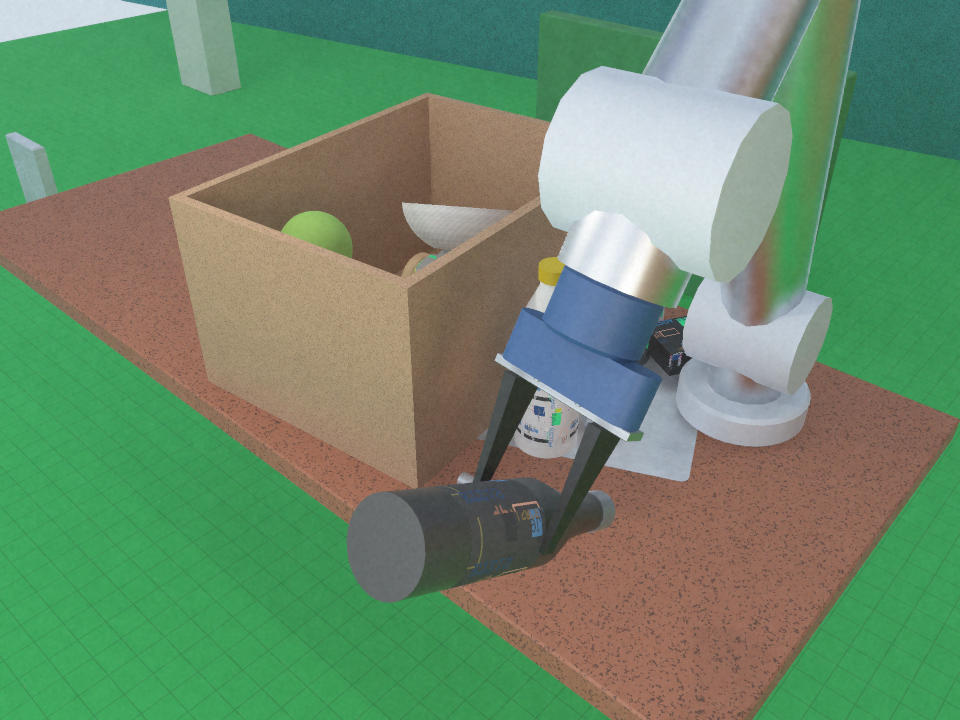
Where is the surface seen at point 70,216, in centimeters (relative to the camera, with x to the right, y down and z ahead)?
(-62.0, -21.7, 131.0)

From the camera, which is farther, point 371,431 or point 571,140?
point 371,431

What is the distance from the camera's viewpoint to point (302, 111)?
3.618 metres

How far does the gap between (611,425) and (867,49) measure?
3.210 metres

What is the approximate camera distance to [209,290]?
873 mm

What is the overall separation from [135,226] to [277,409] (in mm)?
544

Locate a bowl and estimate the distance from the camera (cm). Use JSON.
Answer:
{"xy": [449, 223], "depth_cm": 88.0}

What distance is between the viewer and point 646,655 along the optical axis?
0.668 m

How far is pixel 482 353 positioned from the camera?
2.730 ft

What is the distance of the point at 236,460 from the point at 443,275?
1215mm

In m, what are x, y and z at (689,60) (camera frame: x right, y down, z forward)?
(0.119, -0.170, 0.492)

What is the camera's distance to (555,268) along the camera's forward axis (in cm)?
76.5

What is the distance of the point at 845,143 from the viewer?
332.8 centimetres

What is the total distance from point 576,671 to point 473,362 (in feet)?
0.977

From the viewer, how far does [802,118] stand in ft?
2.204

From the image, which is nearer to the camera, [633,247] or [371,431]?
[633,247]

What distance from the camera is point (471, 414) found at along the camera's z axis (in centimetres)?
85.6

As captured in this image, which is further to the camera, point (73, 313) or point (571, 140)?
point (73, 313)
